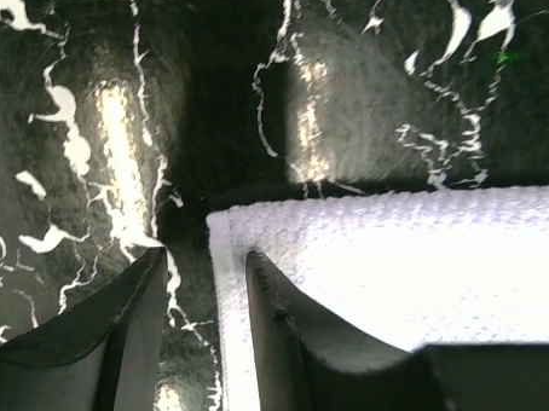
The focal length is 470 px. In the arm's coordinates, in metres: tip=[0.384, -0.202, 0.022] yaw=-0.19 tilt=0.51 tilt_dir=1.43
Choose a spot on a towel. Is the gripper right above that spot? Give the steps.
Towel: at (493, 264)
Where the gripper would land: (207, 248)
Error right in the image: about 0.093 m
Error up in the image: about 0.000 m
Image right, in the arm's axes = (cos(yaw), sin(yaw)) = (cos(-0.19), sin(-0.19)) = (0.982, -0.189)
Image up, in the arm's axes = (-sin(yaw), cos(yaw)) = (0.189, 0.982)
Move = error right * image right + error up * image up = 0.093 * (0.982, -0.189) + 0.000 * (0.189, 0.982) = (0.091, -0.018) m
Goal = tip + move = (0.384, -0.202) + (0.091, -0.018) = (0.475, -0.220) m
Length of the move = sqrt(0.091^2 + (-0.018)^2) = 0.093 m
Lined up (within 0.02 m)? 0.093 >= 0.02, so no
